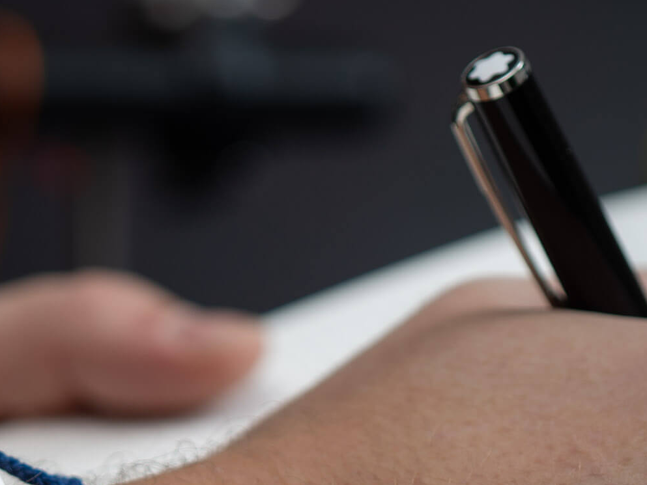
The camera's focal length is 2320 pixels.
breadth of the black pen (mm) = 14
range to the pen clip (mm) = 344
